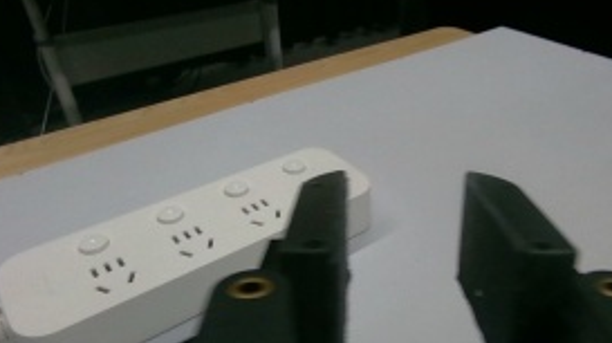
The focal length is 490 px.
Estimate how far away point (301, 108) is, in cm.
46.4
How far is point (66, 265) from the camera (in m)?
0.244
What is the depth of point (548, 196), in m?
0.359
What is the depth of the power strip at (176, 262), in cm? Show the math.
True span ≈ 19.4 cm
Edge pixels: (9, 325), (368, 192)
Span in pixels = √((368 - 9)² + (325 - 192)²) = 383 px
Depth = focal length · true span / span in pixels = 490 · 19.4 / 383 = 24.8 cm
